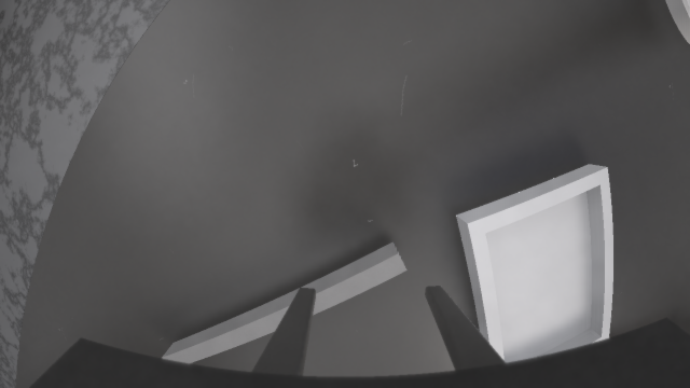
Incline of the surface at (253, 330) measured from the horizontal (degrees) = 0
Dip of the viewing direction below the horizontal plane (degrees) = 80
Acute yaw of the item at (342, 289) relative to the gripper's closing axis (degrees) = 28
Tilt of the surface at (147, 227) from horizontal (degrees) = 0
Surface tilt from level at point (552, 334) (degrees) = 0
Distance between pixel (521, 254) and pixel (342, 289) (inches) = 4.0
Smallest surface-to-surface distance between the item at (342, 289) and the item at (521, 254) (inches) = 1.3
